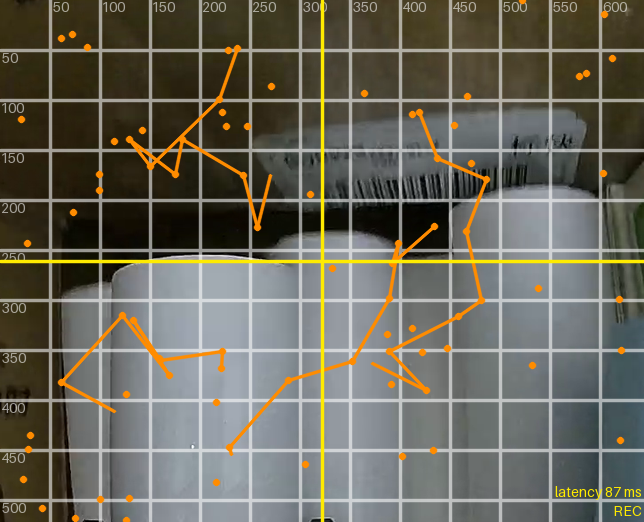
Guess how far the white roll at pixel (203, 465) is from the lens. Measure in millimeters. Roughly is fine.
about 96 millimetres
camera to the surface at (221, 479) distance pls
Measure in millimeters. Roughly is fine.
about 96 millimetres
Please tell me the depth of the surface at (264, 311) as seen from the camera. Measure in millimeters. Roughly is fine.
about 110 millimetres
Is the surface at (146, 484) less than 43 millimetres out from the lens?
no
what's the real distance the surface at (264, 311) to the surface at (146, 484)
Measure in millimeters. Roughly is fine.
about 42 millimetres
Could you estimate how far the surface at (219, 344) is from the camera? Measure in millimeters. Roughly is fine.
about 104 millimetres
